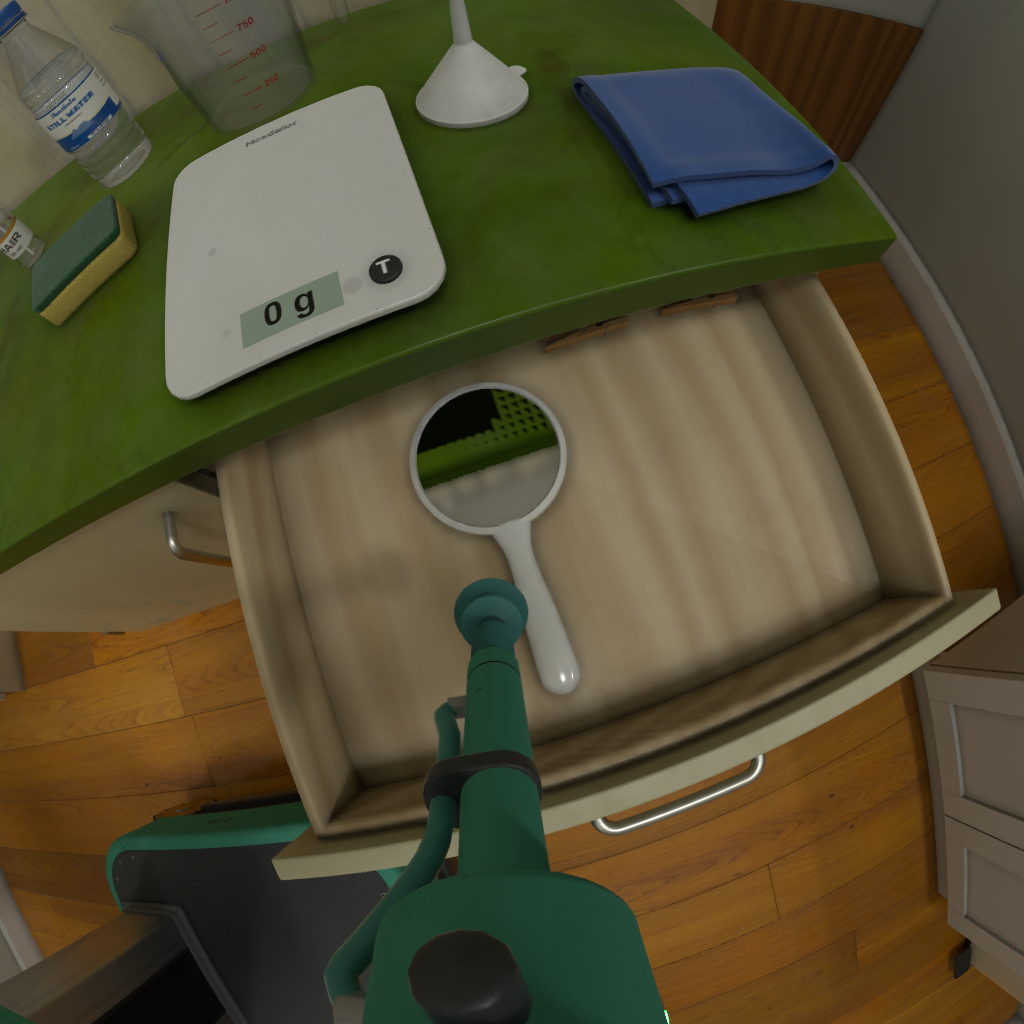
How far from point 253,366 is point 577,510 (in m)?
0.235

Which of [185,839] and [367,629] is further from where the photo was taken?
[185,839]

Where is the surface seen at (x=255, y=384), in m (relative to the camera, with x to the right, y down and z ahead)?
(-0.140, -0.070, 0.255)

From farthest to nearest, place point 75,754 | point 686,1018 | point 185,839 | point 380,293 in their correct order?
point 75,754 > point 686,1018 > point 185,839 > point 380,293

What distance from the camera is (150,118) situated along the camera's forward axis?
1.080 ft

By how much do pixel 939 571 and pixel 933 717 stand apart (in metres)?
0.596

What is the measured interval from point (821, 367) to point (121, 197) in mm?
605

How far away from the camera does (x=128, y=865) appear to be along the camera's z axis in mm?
496

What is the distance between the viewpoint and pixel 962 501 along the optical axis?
765mm

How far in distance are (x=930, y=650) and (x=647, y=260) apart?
0.948ft

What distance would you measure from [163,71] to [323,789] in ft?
2.265

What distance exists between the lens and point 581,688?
0.348 meters

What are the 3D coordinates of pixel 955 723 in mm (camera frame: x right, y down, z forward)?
(693, 330, 556)

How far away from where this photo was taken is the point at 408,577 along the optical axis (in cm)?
36.9

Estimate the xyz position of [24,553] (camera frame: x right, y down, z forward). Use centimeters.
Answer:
(-37.4, 3.2, 27.4)

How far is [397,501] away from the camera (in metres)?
0.380

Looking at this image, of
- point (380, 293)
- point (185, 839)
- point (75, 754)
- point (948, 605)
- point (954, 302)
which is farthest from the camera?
point (75, 754)

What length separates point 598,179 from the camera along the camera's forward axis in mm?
266

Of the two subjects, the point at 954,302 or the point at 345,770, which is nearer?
the point at 345,770

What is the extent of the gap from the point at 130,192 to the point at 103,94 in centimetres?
9.8

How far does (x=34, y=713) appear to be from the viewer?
2.644 ft

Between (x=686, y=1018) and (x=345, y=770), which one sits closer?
(x=345, y=770)

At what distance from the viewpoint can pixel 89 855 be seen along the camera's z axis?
2.423 feet
